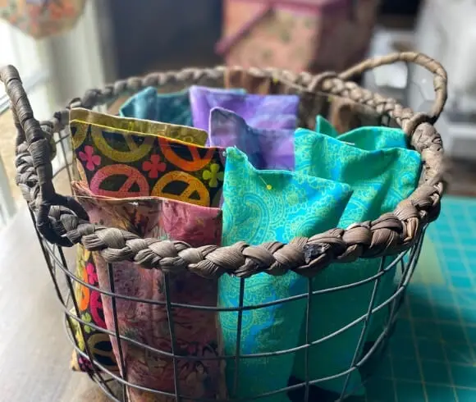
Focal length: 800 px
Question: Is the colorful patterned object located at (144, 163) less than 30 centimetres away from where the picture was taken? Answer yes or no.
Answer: No.

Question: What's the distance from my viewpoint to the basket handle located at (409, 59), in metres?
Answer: The camera is 0.667 metres from the basket handle located at (409, 59).

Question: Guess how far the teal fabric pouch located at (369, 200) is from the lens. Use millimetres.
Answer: Somewhere near 570 millimetres.

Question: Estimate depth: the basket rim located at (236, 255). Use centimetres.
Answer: Estimated at 46.3 centimetres.

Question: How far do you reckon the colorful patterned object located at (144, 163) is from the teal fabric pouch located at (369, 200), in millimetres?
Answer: That's roughly 162 millimetres.

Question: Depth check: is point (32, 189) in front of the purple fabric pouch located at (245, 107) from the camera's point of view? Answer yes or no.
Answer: Yes.

